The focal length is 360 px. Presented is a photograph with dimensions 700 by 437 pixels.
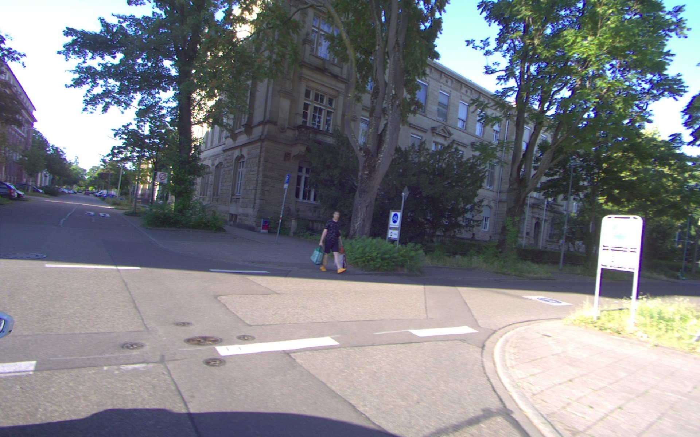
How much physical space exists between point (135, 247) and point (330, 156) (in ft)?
41.0

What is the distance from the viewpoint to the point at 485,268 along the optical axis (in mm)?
18759

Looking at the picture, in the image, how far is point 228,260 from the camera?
11113 mm

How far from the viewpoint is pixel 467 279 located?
576 inches

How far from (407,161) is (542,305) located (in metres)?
13.6

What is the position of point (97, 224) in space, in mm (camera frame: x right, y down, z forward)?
(-12605, -189, 17822)

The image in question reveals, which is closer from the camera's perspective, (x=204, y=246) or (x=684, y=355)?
(x=684, y=355)

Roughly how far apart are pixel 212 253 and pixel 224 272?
388 cm

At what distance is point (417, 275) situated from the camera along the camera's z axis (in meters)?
13.2

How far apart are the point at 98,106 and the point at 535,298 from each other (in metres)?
22.8

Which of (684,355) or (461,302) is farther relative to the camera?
(461,302)

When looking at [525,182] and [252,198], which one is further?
[252,198]

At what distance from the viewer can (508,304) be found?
31.3ft

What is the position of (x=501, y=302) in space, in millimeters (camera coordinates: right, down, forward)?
(4079, 1936, 9824)

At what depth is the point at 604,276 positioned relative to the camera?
24294 millimetres

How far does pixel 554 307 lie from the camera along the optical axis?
10051mm

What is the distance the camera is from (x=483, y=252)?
21.5 m

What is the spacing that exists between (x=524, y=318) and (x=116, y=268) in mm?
8755

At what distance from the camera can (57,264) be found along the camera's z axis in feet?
23.0

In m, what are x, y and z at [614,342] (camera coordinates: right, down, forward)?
(4.88, 2.04, 6.67)

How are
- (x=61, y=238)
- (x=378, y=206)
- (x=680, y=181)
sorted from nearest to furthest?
(x=61, y=238), (x=378, y=206), (x=680, y=181)

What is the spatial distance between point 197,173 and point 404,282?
14.6m

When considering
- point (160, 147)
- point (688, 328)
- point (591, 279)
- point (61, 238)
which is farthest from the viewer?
point (160, 147)
